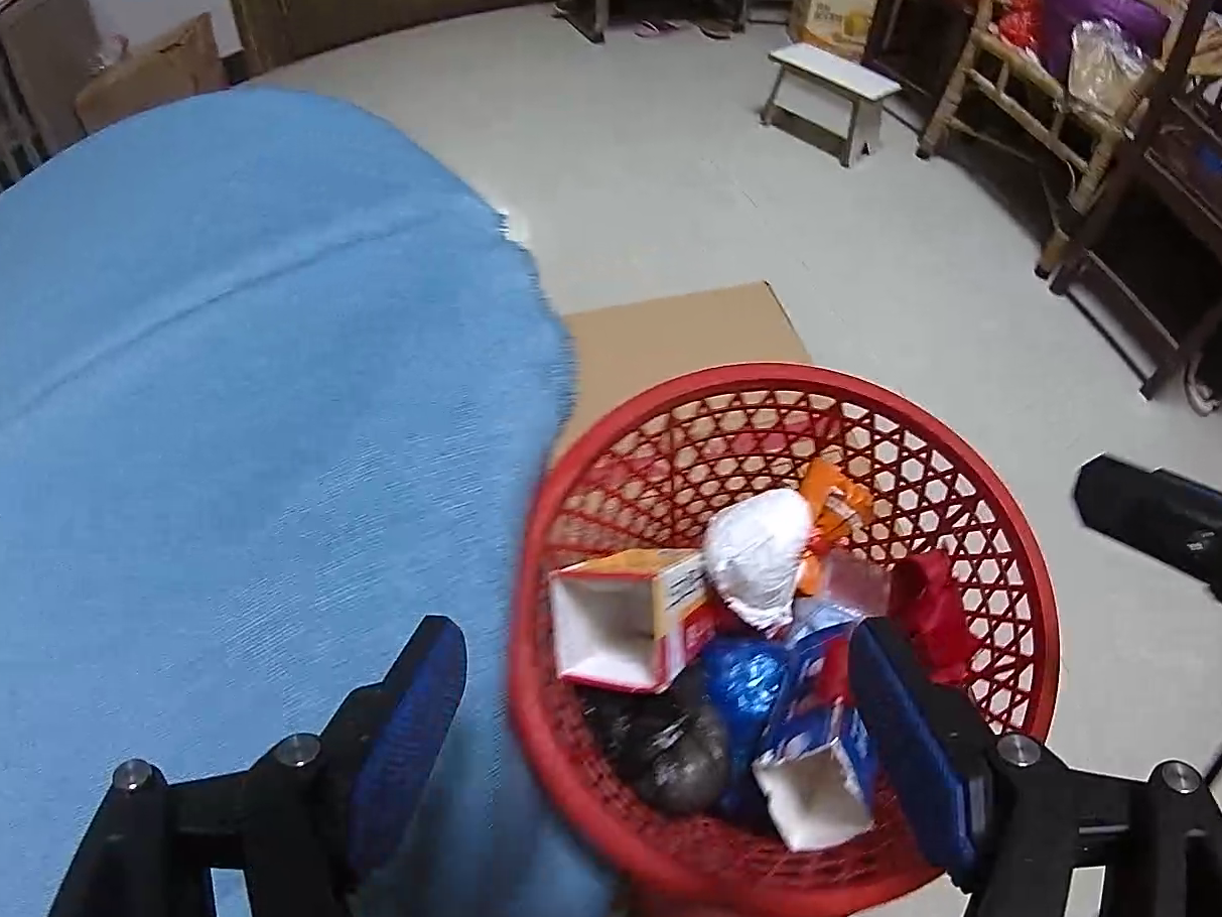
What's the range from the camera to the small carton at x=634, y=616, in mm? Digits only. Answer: 265
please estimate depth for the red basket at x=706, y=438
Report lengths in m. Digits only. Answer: 0.304
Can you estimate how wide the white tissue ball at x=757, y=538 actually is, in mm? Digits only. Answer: 47
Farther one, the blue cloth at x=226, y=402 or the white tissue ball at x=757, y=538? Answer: white tissue ball
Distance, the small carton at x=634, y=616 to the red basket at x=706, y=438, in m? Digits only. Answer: 0.094
